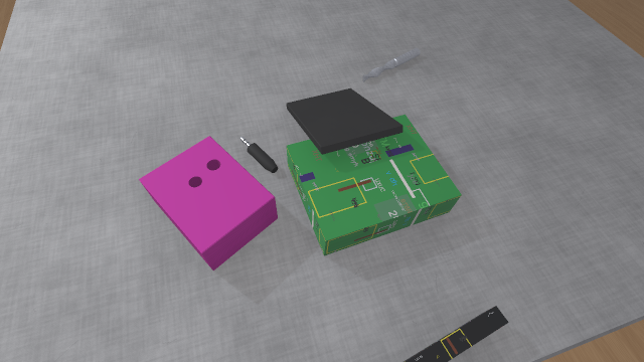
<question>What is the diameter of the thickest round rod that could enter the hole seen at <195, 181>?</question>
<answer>0.3 inches</answer>
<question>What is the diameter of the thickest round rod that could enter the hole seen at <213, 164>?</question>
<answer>0.4 inches</answer>
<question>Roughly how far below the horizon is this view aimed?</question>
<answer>56 deg</answer>
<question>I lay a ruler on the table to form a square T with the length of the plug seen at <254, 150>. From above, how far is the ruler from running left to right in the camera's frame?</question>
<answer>47 deg</answer>
